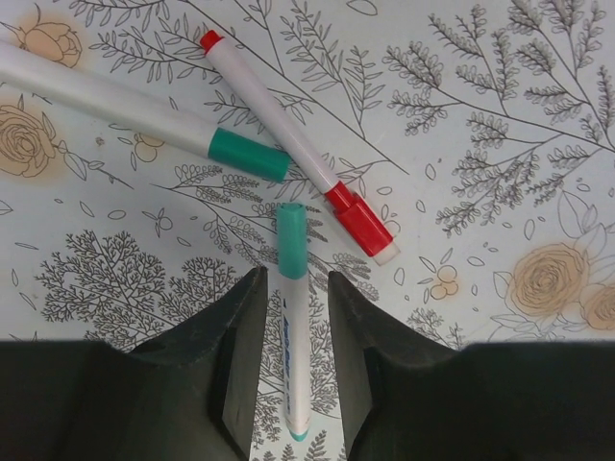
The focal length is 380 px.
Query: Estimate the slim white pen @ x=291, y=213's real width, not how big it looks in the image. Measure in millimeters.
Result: roughly 13 mm
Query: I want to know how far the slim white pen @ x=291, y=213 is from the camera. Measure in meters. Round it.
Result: roughly 0.15 m
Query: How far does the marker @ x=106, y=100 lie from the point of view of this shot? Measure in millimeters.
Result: roughly 136 mm
